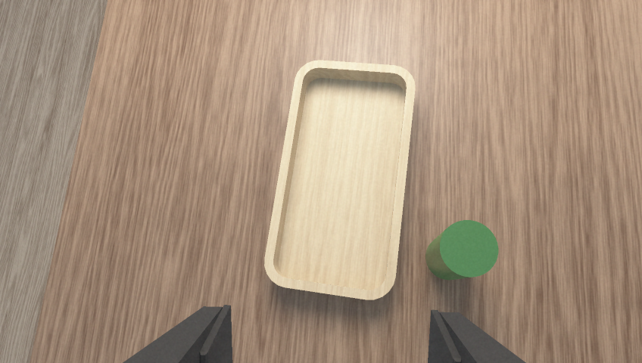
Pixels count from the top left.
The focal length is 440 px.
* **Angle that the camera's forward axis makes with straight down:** 15°
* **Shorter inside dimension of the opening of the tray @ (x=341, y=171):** 8.6 cm
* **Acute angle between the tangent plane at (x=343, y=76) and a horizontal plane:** 88°
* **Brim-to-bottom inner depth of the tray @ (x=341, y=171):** 1.9 cm
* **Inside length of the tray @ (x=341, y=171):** 17.4 cm
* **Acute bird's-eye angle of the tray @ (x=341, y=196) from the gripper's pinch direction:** 83°
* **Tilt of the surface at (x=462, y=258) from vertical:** 90°
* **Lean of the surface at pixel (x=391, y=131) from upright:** 90°
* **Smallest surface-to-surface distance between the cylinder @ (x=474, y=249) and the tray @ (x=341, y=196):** 2.2 cm
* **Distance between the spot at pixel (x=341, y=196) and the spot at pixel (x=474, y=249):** 12.6 cm
